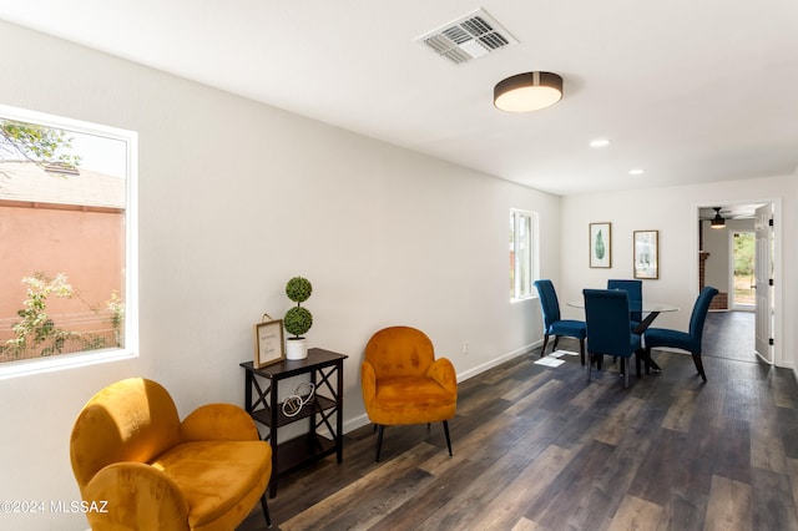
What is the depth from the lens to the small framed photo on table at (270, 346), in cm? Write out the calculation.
Edge pixels: (269, 318), (269, 365)
True span parallel to the image plane ≈ 30.0 cm
Apparent span = 365 − 318 = 47 px
Focal length ≈ 400 px
Depth = focal length × true span ÷ apparent span = 400 × 30.0 ÷ 47 = 255.3 cm
